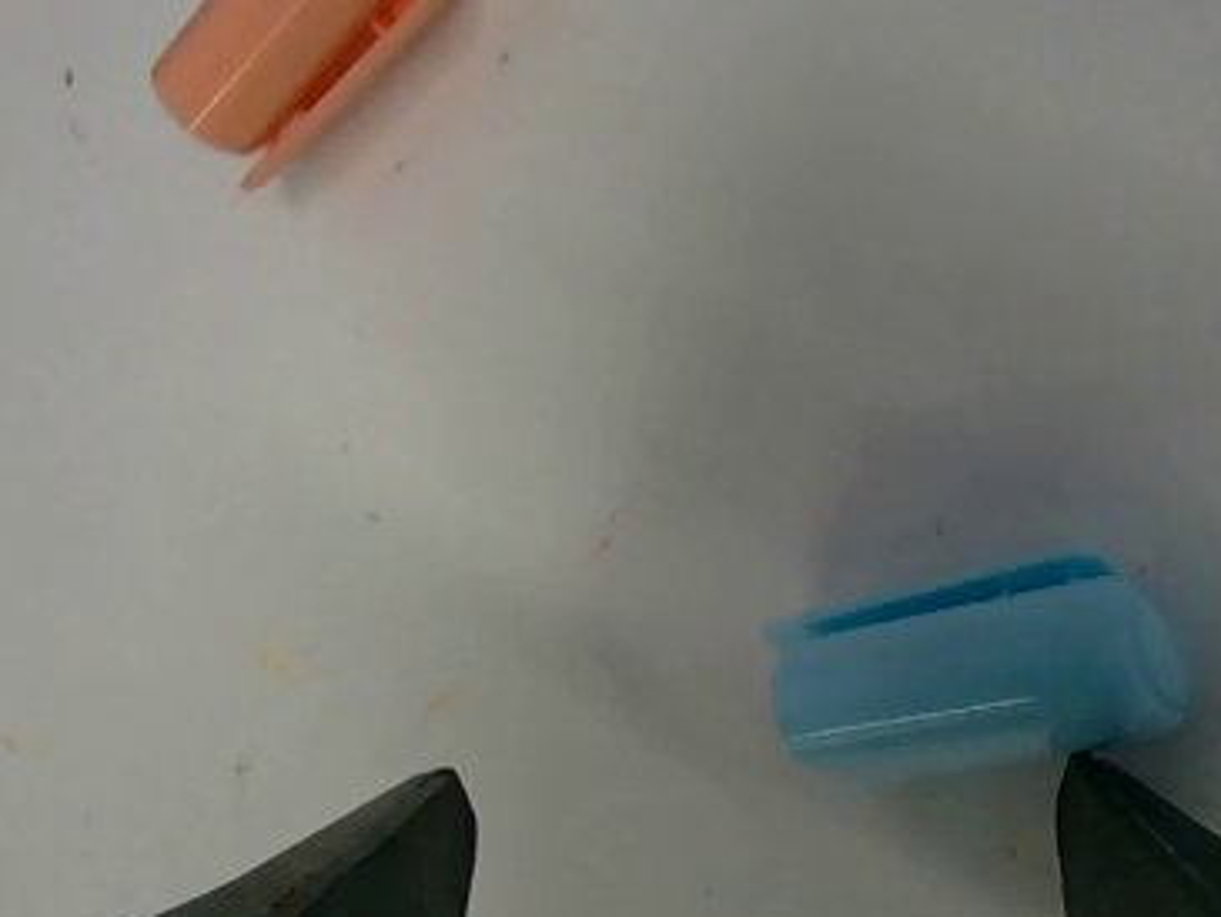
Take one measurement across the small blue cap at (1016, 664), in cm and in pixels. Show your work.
True span: about 4.4 cm
Edges: (774, 715), (1167, 633)
Span in the image = sqrt((1167 - 774)^2 + (715 - 633)^2) = 401 px
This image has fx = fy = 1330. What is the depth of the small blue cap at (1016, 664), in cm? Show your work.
Depth = focal length * true span / span in the image = 1330 * 4.4 / 401 = 14.6 cm
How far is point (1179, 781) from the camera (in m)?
0.148
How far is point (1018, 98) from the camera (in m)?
0.138
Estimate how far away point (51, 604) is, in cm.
22.3
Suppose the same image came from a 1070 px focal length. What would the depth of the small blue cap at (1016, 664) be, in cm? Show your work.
Depth = focal length * true span / span in the image = 1070 * 4.4 / 401 = 11.7 cm
